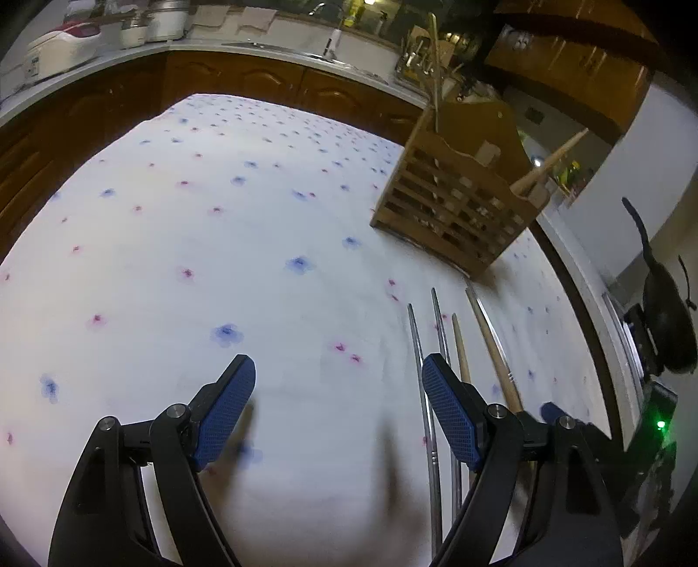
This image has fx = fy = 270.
How long would a straight line from pixel 249,147 to pixel 432,441 be, in centimetres? It's about 36.0 centimetres.
Which would the camera see as farther away: pixel 316,456 or pixel 432,441? Pixel 432,441, it's more distant.
How far away from the viewer does pixel 249,147 sit, in centimetres? That's 29.5 centimetres.
Which is the more distant of pixel 436,280 and pixel 307,297? That would be pixel 436,280.
Give me the depth of pixel 207,434. In centimetres, please. Its depth is about 6.8 centimetres.
Find the distance between pixel 153,246 and the camera. In centimetres, please. 16.7 centimetres.
